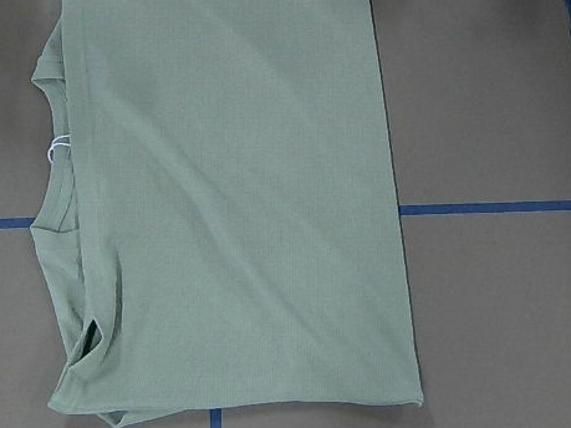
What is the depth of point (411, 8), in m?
0.942
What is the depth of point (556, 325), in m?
0.808
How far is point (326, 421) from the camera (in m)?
0.758
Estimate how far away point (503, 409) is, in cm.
77.2
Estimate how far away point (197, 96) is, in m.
0.877
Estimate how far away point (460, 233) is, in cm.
84.0
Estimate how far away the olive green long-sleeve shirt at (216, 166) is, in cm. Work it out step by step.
Physical size ≈ 35.0 cm
Edges: (39, 180), (392, 153)
Size in the image = √((392 − 39)² + (180 − 153)²) = 354 px
Focal length ≈ 860 px
Depth = focal length × physical size / size in the image = 860 × 35.0 / 354 = 85.0 cm
